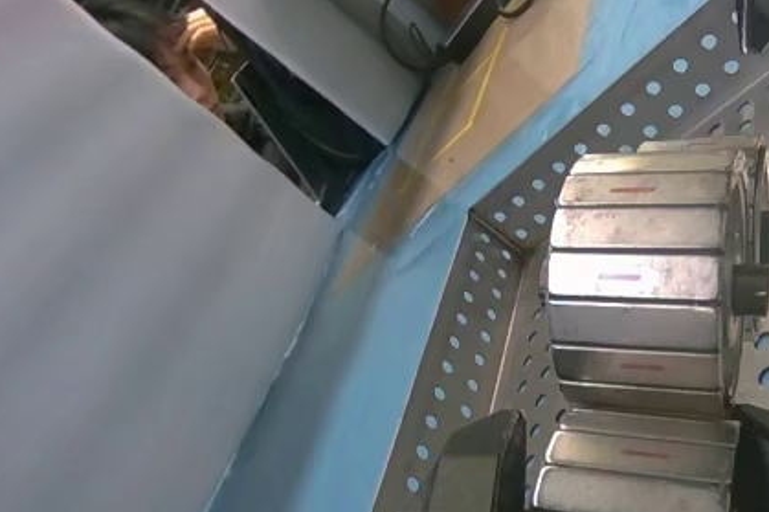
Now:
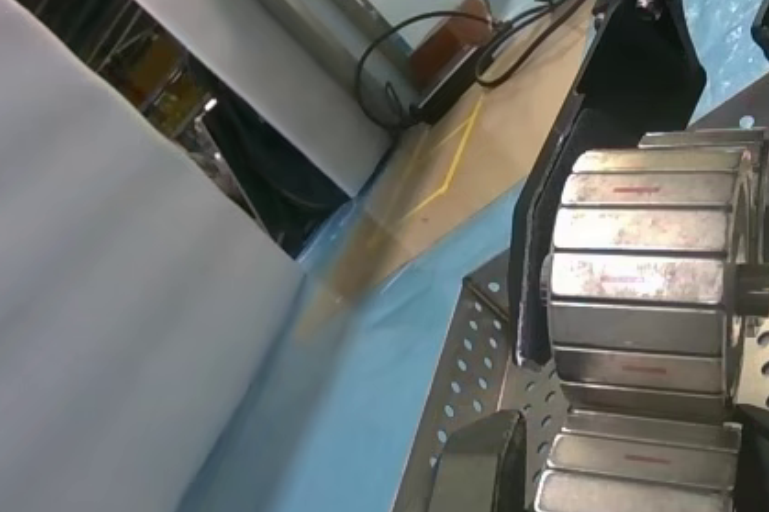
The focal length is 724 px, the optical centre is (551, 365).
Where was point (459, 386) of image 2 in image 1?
[466, 318]
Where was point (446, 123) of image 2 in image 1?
[473, 60]
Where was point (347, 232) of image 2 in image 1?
[383, 179]
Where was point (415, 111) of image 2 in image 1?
[442, 50]
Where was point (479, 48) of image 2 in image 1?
out of view
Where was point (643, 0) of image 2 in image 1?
out of view
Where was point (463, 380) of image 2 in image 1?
[470, 313]
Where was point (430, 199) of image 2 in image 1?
[456, 138]
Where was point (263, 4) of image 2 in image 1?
out of view
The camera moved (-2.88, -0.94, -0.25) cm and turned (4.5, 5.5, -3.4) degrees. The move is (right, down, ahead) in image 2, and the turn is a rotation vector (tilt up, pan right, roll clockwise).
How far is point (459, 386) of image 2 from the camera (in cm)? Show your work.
Same point in image 1: (466, 318)
Lens distortion: small
Without the rotation = (466, 318) rotated by (-4.5, -5.5, 3.4) degrees = (396, 368)
Shift in x = 396 - 459 = -63 px
Pixels from centre = 396 - 551 = -155 px
Depth = (focal length × move right - pixels from centre × move ahead) / shift = (724 × (-2.88) - (-155) × (-0.25)) / (-63) = (-2085.12 - 38.75) / (-63) = -2123.87 / (-63) = 33.7 cm
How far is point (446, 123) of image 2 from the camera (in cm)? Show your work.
Same point in image 1: (473, 60)
Lens distortion: small
Without the rotation = (473, 60) rotated by (-4.5, -5.5, 3.4) degrees = (422, 115)
Shift in x = 422 - 446 = -24 px
Pixels from centre = 422 - 551 = -129 px
Depth = (focal length × move right - pixels from centre × move ahead) / shift = (724 × (-2.88) - (-129) × (-0.25)) / (-24) = (-2085.12 - 32.25) / (-24) = -2117.37 / (-24) = 88.2 cm
